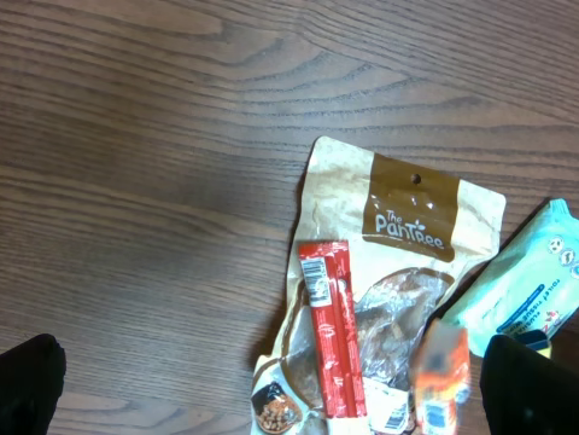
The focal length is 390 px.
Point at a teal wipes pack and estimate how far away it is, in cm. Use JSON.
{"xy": [537, 282], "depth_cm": 29.1}
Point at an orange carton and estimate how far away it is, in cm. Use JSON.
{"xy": [440, 372], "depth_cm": 26.9}
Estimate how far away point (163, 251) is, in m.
0.275
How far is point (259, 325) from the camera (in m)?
0.297
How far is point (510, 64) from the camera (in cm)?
27.3
